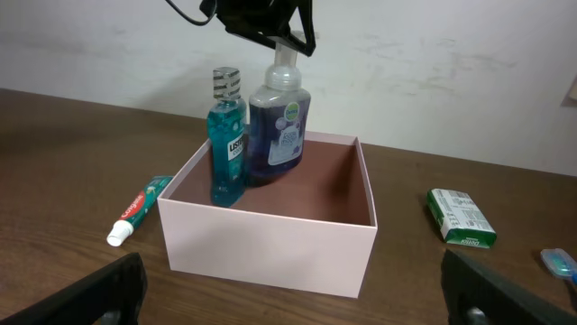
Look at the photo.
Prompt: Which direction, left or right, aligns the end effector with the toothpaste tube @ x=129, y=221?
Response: left

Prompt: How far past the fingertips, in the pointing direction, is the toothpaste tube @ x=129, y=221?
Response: 203 mm

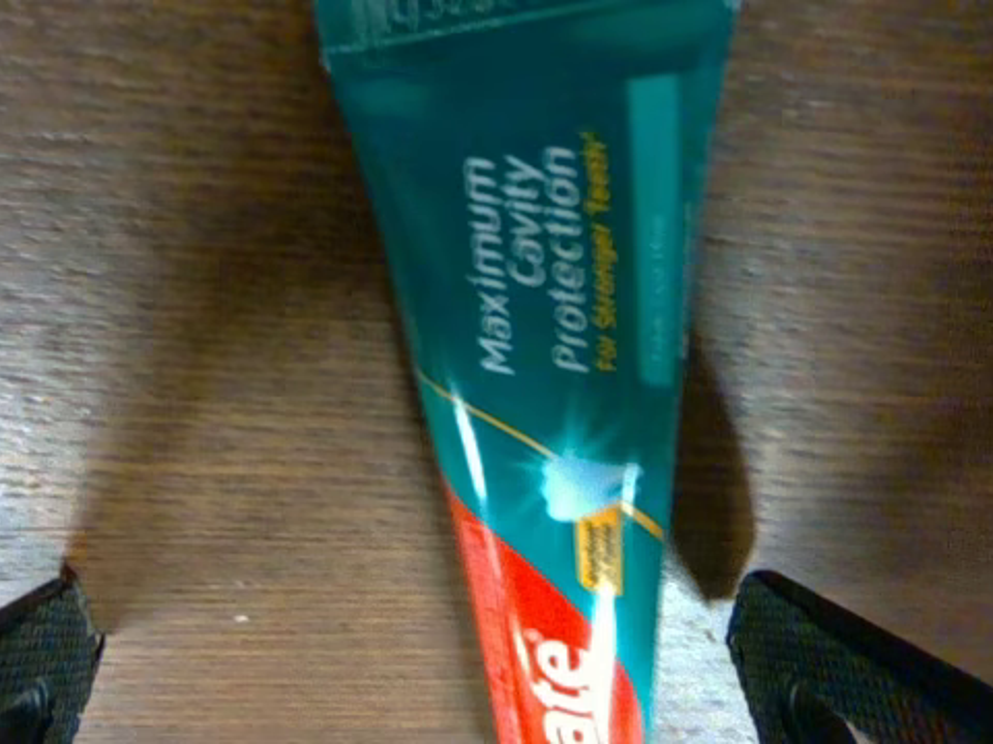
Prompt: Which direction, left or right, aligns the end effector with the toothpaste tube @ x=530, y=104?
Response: right

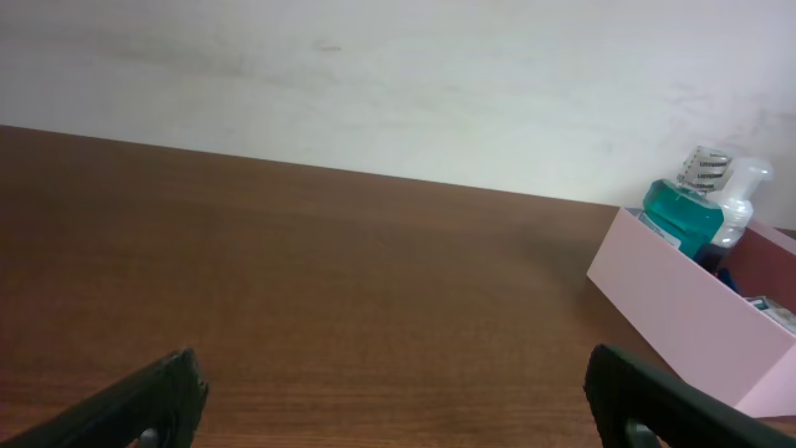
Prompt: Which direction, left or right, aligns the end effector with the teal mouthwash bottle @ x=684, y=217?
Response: right

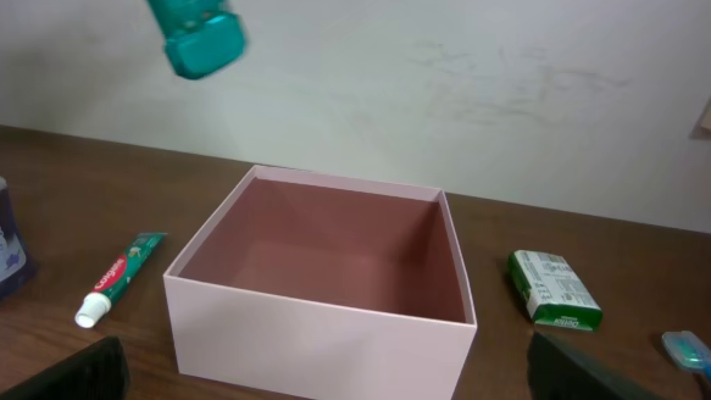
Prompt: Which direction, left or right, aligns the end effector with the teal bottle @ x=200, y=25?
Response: left

